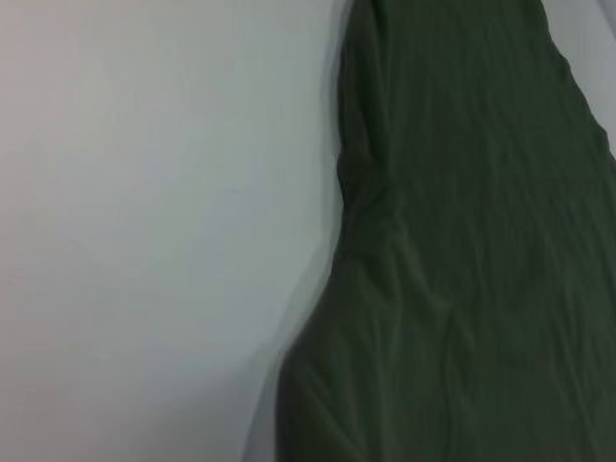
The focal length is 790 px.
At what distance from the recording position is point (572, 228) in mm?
572

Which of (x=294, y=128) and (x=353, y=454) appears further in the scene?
(x=294, y=128)

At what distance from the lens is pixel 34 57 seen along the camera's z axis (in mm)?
200

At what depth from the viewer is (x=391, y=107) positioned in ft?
1.197

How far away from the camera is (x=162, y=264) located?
0.214 m

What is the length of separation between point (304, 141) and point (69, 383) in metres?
0.150

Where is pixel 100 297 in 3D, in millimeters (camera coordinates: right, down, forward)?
(-50, 16, 193)

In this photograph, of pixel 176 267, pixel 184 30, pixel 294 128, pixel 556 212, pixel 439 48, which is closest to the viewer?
pixel 176 267

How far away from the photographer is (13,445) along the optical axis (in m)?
0.161

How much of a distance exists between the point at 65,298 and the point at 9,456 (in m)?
0.039

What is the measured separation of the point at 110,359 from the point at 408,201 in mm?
189

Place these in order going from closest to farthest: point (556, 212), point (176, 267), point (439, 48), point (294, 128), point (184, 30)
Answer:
1. point (176, 267)
2. point (184, 30)
3. point (294, 128)
4. point (439, 48)
5. point (556, 212)

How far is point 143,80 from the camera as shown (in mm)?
233

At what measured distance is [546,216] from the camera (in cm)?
52.5

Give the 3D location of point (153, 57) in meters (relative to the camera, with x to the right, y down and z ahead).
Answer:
(-0.046, -0.052, 0.240)

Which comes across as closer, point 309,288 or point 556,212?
point 309,288

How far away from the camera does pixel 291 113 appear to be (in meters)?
0.298

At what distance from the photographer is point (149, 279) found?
0.683ft

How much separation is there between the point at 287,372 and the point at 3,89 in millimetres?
115

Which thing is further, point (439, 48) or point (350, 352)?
point (439, 48)

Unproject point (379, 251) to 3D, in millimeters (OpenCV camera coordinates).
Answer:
(27, 8, 295)

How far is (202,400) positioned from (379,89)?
17.1 cm

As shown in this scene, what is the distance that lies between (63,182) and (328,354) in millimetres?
103
